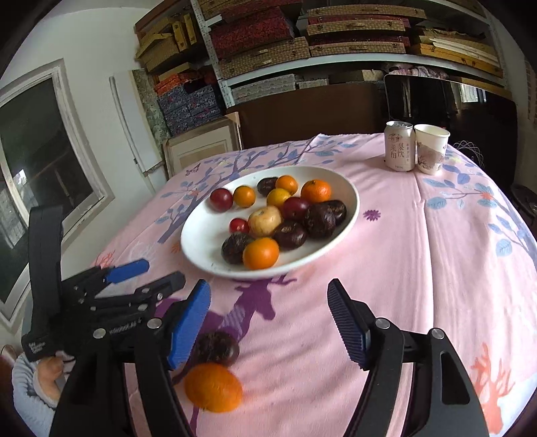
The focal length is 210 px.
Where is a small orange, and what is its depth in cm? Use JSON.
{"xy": [315, 190], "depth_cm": 27.4}
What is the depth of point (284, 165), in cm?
46.8
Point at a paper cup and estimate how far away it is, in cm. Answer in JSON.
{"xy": [431, 138], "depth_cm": 24.8}
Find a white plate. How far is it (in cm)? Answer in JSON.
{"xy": [204, 234], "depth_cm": 30.9}
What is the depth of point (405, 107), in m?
0.715
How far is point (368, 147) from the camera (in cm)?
43.6
